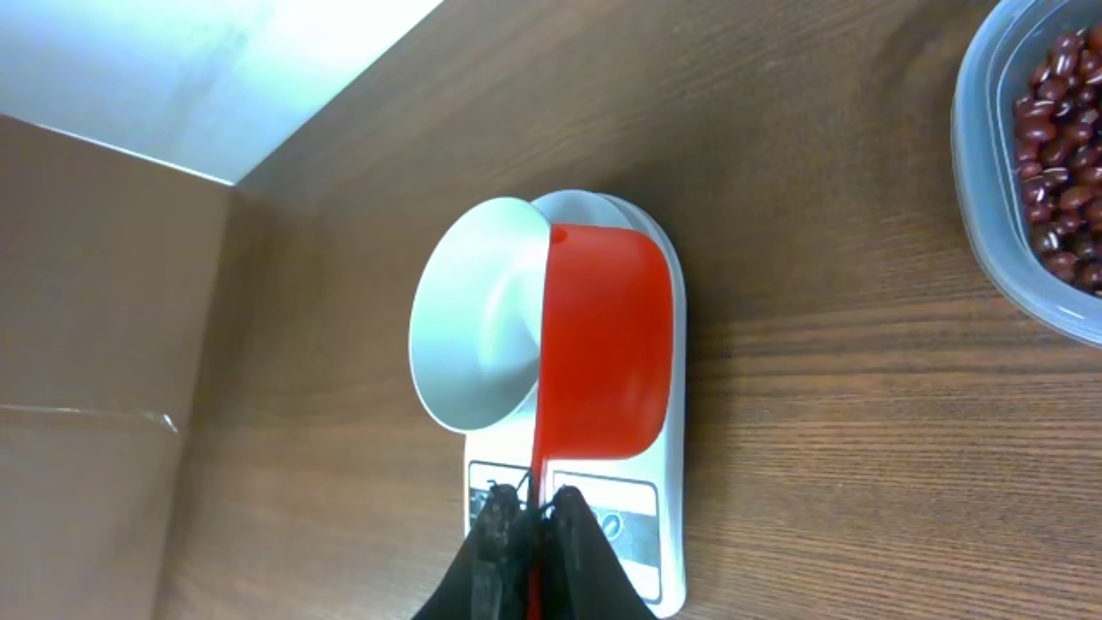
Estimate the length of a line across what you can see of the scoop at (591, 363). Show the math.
True size ≈ 2.4 cm
Edge pixels: (541, 360), (670, 369)
Apparent size = √((670 - 541)² + (369 - 360)²) = 129 px
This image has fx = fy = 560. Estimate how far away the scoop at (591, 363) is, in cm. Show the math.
Distance = focal length × true size / apparent size = 560 × 2.4 / 129 = 10.4 cm
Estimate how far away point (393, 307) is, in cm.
51.2
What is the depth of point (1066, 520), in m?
0.182
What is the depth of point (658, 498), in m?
0.263
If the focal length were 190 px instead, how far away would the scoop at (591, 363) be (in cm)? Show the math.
Distance = focal length × true size / apparent size = 190 × 2.4 / 129 = 3.5 cm
